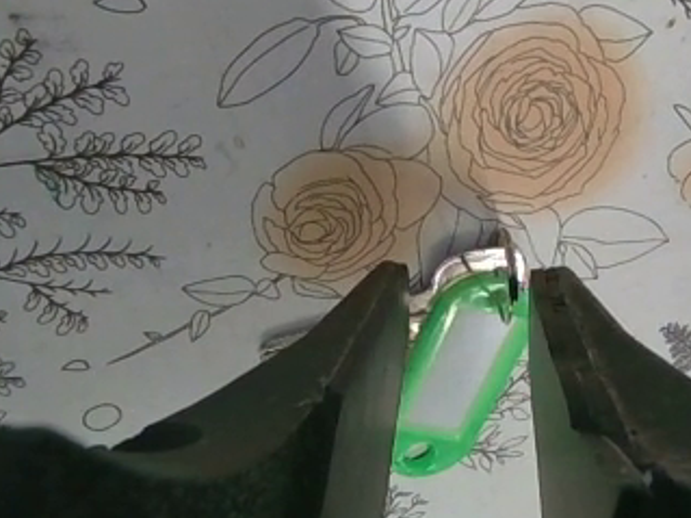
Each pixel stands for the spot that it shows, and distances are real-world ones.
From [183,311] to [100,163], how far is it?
0.031m

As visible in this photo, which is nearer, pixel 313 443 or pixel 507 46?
pixel 313 443

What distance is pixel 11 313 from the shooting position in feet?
0.494

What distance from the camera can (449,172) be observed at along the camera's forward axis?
15.5cm

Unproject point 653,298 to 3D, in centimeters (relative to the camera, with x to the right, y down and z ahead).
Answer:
(6.7, 0.9, 17.8)

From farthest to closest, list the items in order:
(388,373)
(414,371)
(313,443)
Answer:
(414,371) > (388,373) > (313,443)

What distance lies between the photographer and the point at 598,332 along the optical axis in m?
0.106

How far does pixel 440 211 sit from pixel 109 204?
57 millimetres

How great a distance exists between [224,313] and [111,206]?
28 mm

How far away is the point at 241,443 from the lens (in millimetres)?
77

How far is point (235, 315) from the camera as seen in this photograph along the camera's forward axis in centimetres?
15.9

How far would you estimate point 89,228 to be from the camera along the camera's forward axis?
14.6 cm

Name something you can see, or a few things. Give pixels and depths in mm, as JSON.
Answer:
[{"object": "green-tagged key", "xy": [460, 376], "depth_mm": 175}]

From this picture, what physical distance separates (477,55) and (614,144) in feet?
0.115

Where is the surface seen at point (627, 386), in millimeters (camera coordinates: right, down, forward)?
(30, 14, 88)

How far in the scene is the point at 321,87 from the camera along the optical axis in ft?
0.469

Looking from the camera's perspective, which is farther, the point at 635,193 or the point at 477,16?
the point at 635,193

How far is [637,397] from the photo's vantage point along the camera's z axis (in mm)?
85
